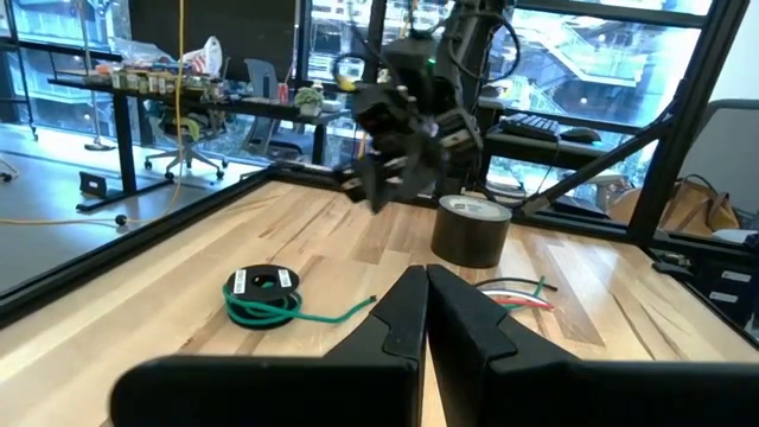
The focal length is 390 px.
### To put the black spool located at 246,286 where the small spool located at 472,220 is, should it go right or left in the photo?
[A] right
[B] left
A

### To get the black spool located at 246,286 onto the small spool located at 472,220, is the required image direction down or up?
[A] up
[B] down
A

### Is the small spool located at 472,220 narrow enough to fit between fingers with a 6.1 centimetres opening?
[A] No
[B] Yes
A

